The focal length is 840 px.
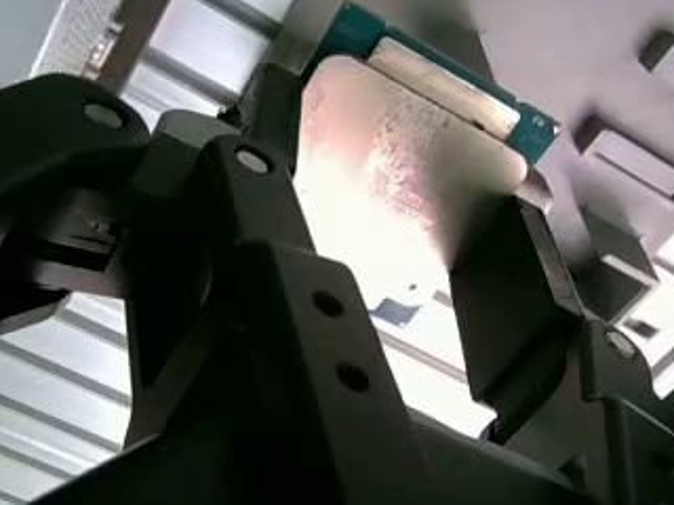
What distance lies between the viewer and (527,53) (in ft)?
1.201

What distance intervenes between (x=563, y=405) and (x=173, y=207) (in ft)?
0.194

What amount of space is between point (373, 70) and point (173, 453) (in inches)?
3.34

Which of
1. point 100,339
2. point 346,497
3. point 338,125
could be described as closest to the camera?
point 346,497

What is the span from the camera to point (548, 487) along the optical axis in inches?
3.57

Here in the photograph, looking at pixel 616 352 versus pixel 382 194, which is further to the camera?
pixel 382 194

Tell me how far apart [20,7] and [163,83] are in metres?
0.191

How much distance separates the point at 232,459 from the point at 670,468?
5.2cm

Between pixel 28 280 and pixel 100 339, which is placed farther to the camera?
pixel 100 339

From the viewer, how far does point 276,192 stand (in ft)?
0.361

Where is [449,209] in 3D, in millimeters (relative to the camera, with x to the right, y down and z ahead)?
(21, -8, 155)

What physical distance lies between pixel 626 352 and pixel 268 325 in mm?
61

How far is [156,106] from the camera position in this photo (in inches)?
15.33

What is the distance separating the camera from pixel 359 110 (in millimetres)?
148

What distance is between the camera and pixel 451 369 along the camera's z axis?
0.476 m

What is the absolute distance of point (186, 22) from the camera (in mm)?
366

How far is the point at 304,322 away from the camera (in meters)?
0.084

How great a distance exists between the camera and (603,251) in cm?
38.2

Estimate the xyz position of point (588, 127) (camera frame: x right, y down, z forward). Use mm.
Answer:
(116, -58, 384)

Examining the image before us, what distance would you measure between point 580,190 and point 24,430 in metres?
0.348

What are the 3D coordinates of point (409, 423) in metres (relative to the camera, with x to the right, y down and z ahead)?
(0.007, 0.016, 0.080)

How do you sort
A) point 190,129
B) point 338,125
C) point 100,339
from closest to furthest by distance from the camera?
point 190,129
point 338,125
point 100,339
